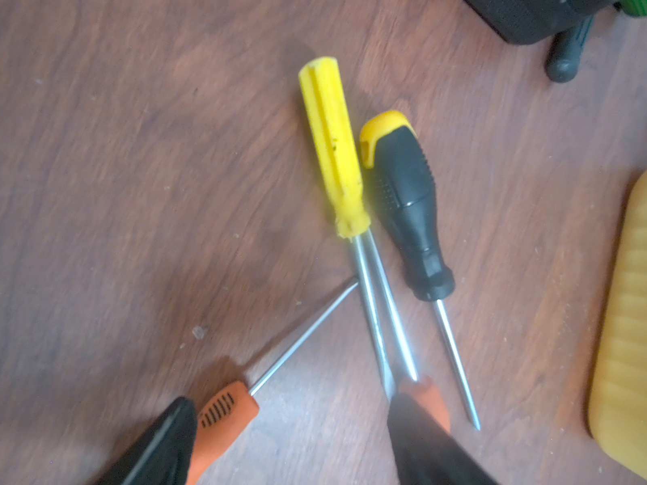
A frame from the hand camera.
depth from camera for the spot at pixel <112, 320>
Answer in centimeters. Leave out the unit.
10

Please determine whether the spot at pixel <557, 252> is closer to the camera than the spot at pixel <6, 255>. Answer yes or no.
no

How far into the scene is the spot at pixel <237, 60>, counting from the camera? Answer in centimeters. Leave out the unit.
11

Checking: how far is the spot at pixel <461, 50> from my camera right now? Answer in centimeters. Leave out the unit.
16

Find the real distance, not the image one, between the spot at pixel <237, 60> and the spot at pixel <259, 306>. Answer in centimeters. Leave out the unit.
10

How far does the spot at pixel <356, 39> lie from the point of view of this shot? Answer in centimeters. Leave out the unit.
14

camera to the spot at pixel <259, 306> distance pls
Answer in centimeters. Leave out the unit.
12

